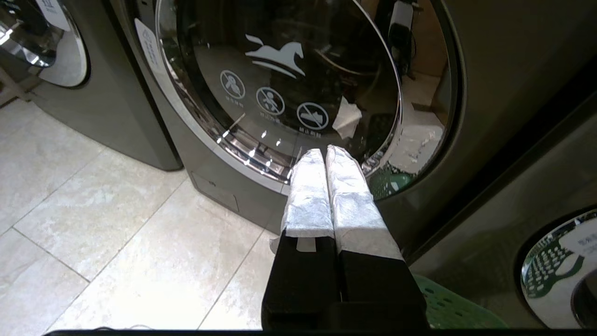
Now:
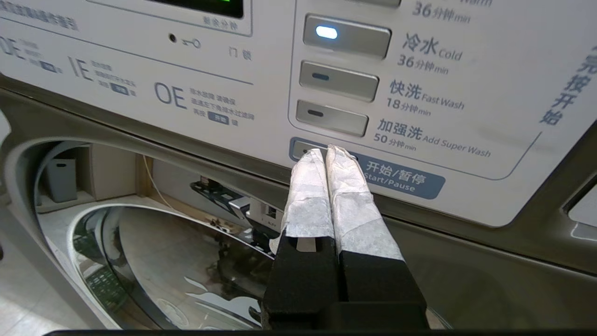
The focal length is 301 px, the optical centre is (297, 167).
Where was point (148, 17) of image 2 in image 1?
out of view
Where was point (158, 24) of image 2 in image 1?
out of view
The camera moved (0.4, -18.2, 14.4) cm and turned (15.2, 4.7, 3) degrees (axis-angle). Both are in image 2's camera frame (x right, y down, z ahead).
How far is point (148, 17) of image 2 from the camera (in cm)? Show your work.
Match in image 1: out of view, so can't triangulate
Depth by eye ≈ 15.7 cm
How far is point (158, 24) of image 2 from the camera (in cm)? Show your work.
Match in image 1: out of view, so can't triangulate
Depth by eye ≈ 15.8 cm
